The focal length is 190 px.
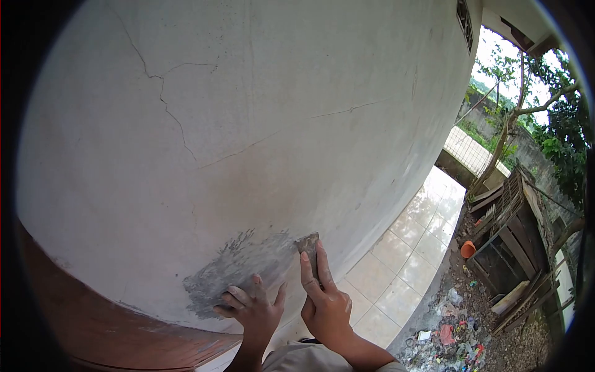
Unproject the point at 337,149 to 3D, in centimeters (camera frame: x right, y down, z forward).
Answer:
(3.6, -4.8, 22.0)

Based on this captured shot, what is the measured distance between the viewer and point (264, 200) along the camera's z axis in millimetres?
177

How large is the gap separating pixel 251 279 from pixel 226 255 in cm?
10.6

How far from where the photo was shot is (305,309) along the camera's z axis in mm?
269

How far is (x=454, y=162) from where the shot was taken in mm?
3854

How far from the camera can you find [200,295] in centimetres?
19.0

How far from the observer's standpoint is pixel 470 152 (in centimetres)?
368.5

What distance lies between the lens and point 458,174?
3707mm

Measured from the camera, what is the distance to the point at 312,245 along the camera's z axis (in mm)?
312

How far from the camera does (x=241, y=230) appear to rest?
0.180 meters

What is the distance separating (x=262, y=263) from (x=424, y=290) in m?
1.965

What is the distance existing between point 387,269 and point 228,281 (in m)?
1.850

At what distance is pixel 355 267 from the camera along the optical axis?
1.725m

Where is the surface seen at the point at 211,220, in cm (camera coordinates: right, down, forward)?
(-7.7, 2.4, 13.8)

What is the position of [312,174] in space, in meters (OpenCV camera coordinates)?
(0.005, -0.018, 0.211)

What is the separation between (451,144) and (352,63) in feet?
18.398
